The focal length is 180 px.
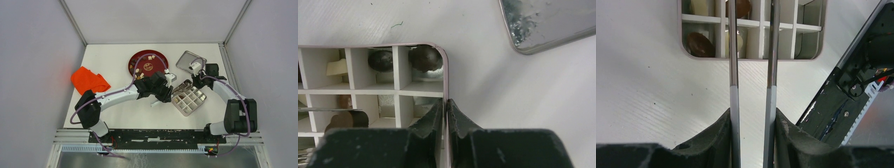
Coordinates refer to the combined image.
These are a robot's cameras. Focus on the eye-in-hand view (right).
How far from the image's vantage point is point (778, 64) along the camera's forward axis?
281mm

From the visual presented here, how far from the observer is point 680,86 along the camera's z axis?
0.785ft

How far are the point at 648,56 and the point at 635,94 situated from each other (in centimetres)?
4.9

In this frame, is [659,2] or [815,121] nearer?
[659,2]

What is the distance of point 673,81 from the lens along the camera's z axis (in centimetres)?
23.6

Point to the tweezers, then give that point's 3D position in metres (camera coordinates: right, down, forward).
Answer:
(771, 51), at (0.017, -0.021, 0.114)

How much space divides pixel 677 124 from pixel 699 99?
0.04m

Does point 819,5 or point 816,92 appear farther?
point 816,92

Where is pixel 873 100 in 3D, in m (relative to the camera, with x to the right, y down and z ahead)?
(0.275, 0.036, 0.361)

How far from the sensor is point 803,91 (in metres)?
0.30

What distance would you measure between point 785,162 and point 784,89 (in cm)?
21.2

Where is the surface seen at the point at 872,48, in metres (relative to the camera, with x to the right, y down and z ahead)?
(0.231, -0.065, 0.308)

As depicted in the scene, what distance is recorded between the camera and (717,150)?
0.260 feet

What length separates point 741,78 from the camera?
26.4cm

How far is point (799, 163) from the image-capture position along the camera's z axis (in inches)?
2.31

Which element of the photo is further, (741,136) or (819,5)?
(741,136)

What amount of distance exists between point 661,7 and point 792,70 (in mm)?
204

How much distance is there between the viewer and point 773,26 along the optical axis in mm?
115
